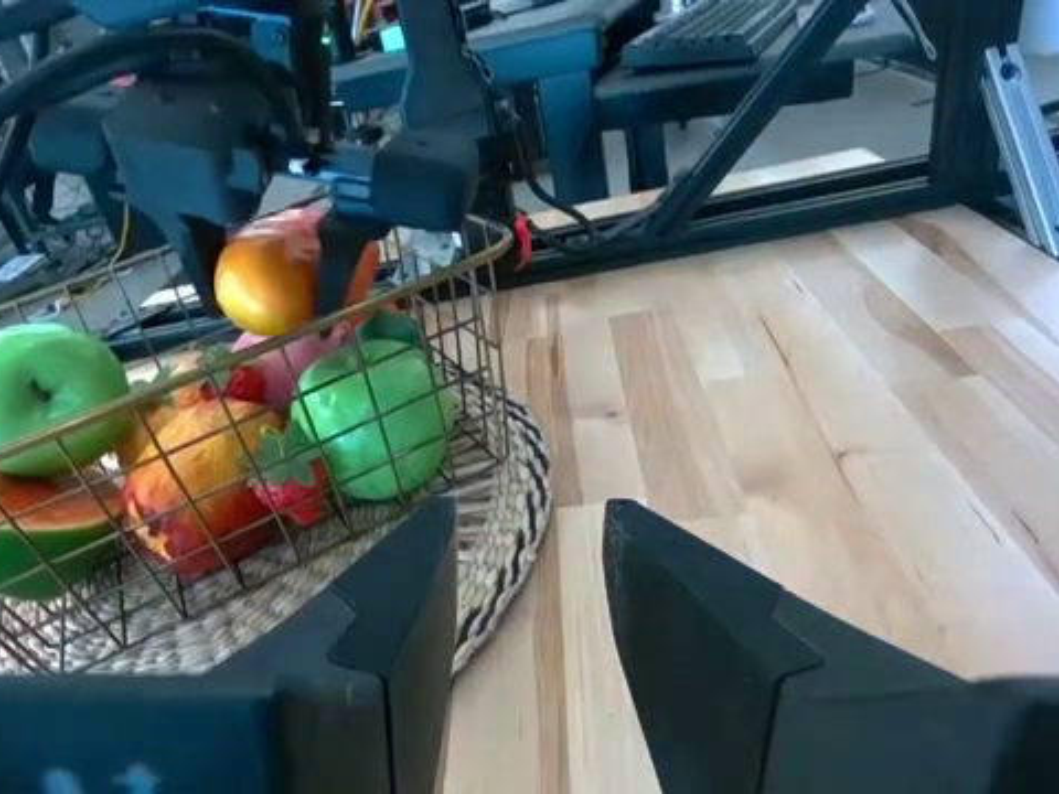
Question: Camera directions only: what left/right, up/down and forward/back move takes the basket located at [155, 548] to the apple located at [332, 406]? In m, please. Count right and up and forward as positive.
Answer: 0.081, 0.066, 0.008

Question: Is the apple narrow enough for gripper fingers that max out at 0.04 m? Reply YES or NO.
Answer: NO

